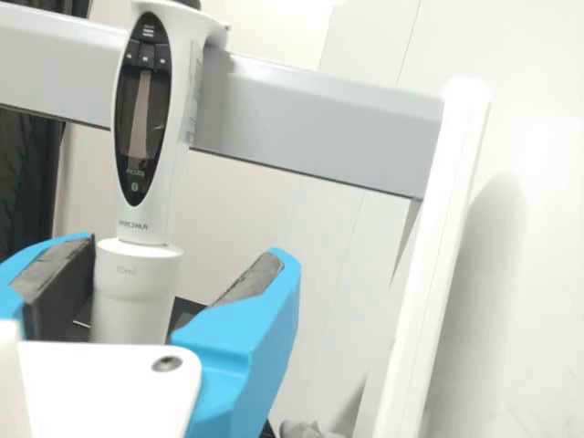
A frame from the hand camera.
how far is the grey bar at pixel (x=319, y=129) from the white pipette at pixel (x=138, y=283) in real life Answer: 10.9 cm
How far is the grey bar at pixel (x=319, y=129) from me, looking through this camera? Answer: 19.5 cm
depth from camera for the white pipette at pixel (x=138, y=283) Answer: 16.4 cm
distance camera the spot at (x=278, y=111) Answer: 19.6 cm
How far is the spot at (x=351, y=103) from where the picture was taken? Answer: 19.5 cm
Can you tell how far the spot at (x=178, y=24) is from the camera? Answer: 16.2 cm
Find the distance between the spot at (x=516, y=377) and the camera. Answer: 20.6 cm
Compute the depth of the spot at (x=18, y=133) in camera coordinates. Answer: 108.3 cm
